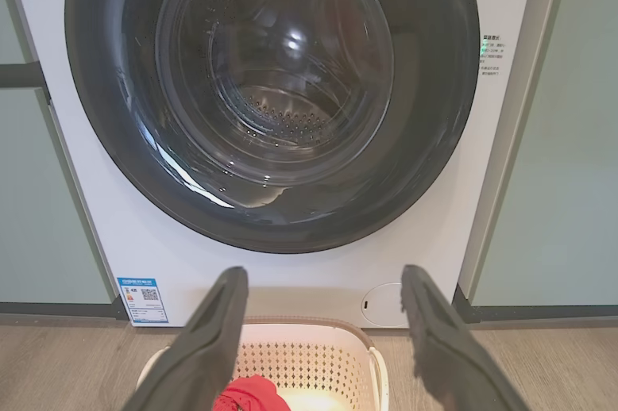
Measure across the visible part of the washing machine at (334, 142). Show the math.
Real size ≈ 58.8 cm
Edge pixels: (63, 142), (491, 142)
Apparent size = 491 − 63 = 428 px
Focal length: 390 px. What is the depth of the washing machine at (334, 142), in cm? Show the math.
Distance = focal length × real size ÷ apparent size = 390 × 58.8 ÷ 428 = 53.6 cm
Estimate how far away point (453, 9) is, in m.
0.423
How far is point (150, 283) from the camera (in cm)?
67.4
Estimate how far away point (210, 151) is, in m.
0.556
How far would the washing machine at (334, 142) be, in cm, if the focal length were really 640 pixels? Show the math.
Distance = focal length × real size ÷ apparent size = 640 × 58.8 ÷ 428 = 87.9 cm
